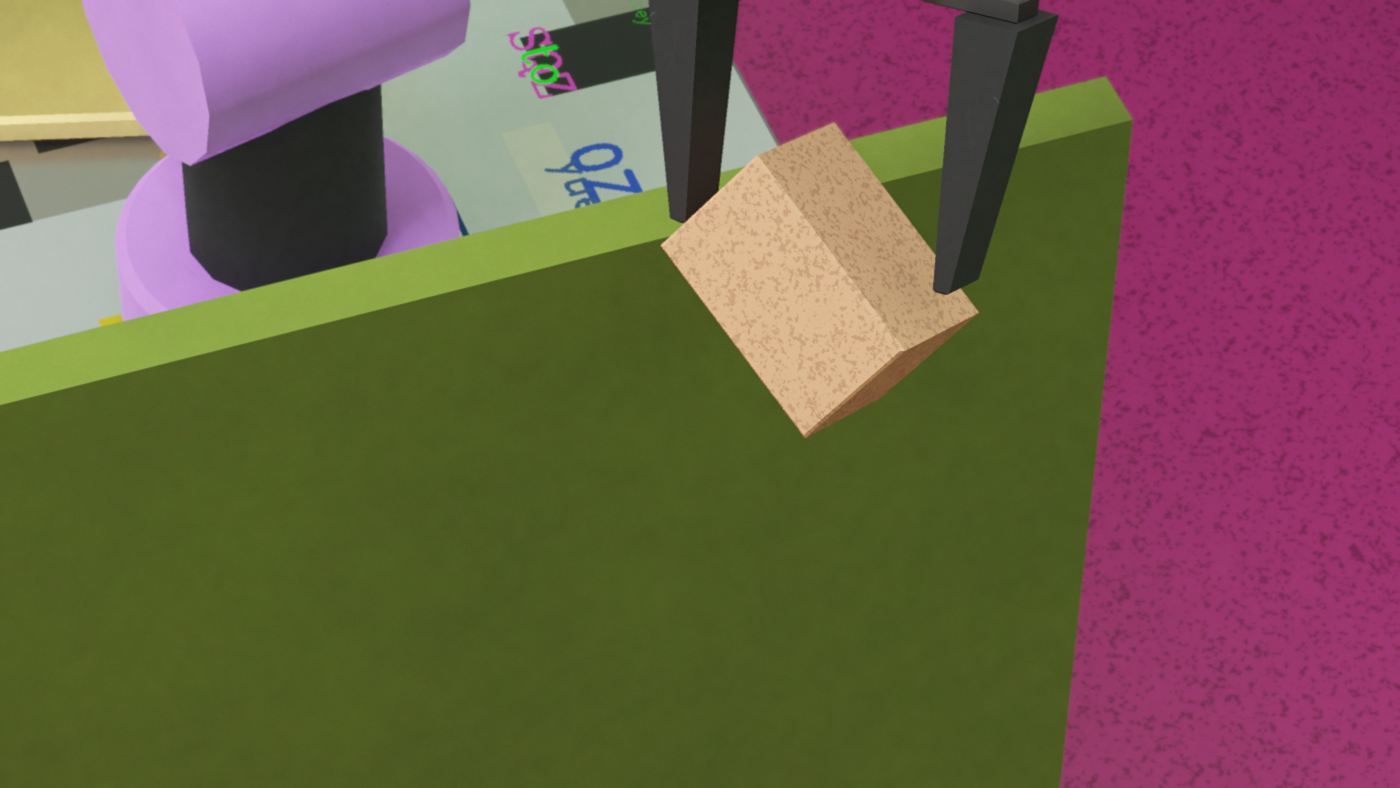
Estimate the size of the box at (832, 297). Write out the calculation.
Actual size ≈ 7.4 cm
Edges: (738, 173), (897, 382)
Size in pixels = √((897 − 738)² + (382 − 173)²) = 263 px
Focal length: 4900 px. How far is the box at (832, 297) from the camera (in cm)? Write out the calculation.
Depth = focal length × actual size / size in pixels = 4900 × 7.4 / 263 = 137.9 cm
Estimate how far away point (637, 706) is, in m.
1.571
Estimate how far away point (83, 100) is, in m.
1.772
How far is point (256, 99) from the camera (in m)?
1.577
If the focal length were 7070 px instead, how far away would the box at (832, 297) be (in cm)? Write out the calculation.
Depth = focal length × actual size / size in pixels = 7070 × 7.4 / 263 = 198.9 cm
